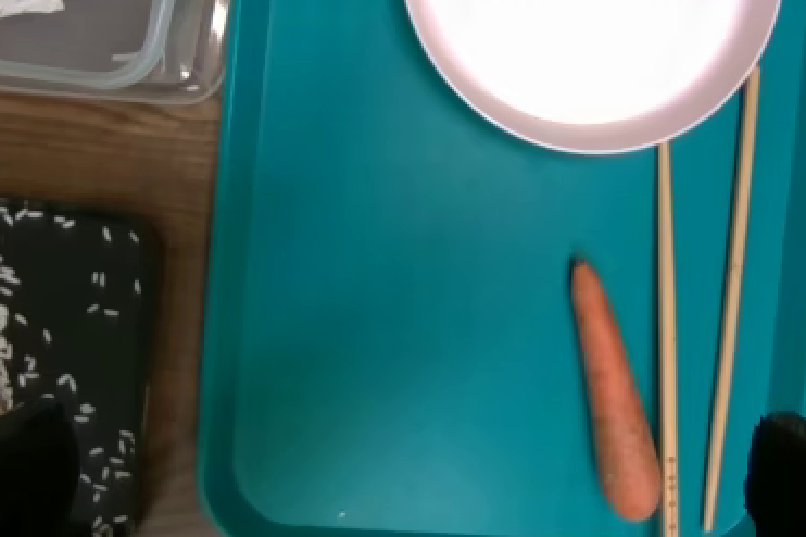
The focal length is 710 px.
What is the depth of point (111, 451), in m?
0.338
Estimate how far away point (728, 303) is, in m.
0.356
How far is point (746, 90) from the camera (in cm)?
35.5
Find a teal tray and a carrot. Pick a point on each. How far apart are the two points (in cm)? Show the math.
Teal tray: at (396, 440), depth ≈ 35.0 cm
Carrot: at (626, 459), depth ≈ 33.4 cm
Offset across the image ≈ 11.0 cm
Depth offset = 35.0 - 33.4 = 1.6 cm
Straight-line distance = sqrt(offset across the image^2 + depth offset^2) = sqrt(11.0^2 + 1.6^2) = 11.1 cm
